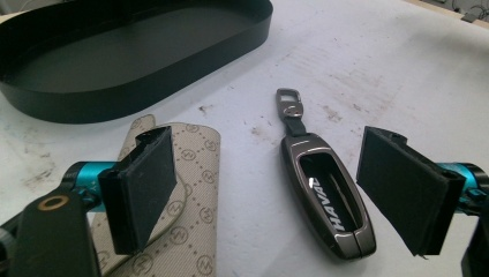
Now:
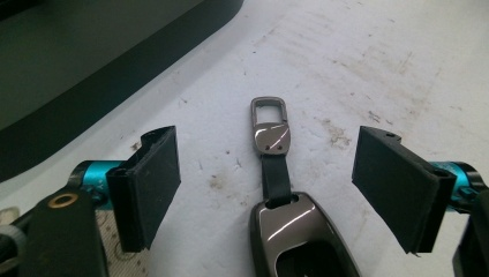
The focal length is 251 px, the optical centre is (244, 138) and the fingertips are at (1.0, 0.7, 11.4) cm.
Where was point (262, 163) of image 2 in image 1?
[285, 123]
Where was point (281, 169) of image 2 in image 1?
[298, 123]
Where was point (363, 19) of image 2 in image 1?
[350, 54]
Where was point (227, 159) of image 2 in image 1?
[262, 120]
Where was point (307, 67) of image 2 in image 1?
[312, 77]
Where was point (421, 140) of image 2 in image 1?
[388, 122]
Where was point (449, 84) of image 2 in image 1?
[407, 95]
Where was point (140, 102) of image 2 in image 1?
[202, 85]
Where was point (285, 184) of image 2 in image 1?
[303, 129]
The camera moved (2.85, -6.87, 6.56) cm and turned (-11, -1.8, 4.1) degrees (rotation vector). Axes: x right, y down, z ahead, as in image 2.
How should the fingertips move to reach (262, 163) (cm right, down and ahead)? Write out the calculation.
In image 1: (285, 123)
Lens distortion: small
Without the rotation = (285, 123) rotated by (11, 1.8, -4.1) degrees = (292, 70)
Disparity in y = 70 − 163 = -93 px
Pixels from centre = 70 − 138 = -68 px
Depth = (focal length × move down − pixels from centre × move ahead) / disparity = (251 × (-6.87) − (-68) × 6.56) / (-93) = (-1724.37 − (-446.08)) / (-93) = -1278.29 / (-93) = 13.7 cm
Right of the camera = (x − centre x) × depth / focal length = (262 − 244) × 13.7 / 251 = 1.0 cm
Down from the camera = (y − centre y) × depth / focal length = (163 − 138) × 13.7 / 251 = 1.4 cm
From the fingertips = (right, down, depth) − fingertips = (1.0, 1.4, 13.7) − (1.0, 0.7, 11.4) = (0.0, 0.7, 2.3) cm
Would the fingertips close on that exact spot? no
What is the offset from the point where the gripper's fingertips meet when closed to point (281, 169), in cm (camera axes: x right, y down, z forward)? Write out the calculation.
In image 1: (298, 123)
Lens distortion: small
Without the rotation = (298, 123) rotated by (11, 1.8, -4.1) degrees = (305, 69)
Disparity in y = 69 − 169 = -100 px
Pixels from centre = 69 − 138 = -69 px
Depth = (focal length × move down − pixels from centre × move ahead) / disparity = (251 × (-6.87) − (-69) × 6.56) / (-100) = (-1724.37 − (-452.64)) / (-100) = -1271.73 / (-100) = 12.7 cm
Right of the camera = (x − centre x) × depth / focal length = (281 − 244) × 12.7 / 251 = 1.9 cm
Down from the camera = (y − centre y) × depth / focal length = (169 − 138) × 12.7 / 251 = 1.6 cm
From the fingertips = (right, down, depth) − fingertips = (1.9, 1.6, 12.7) − (1.0, 0.7, 11.4) = (0.9, 0.9, 1.3) cm
Would the fingertips close on that exact spot? maybe
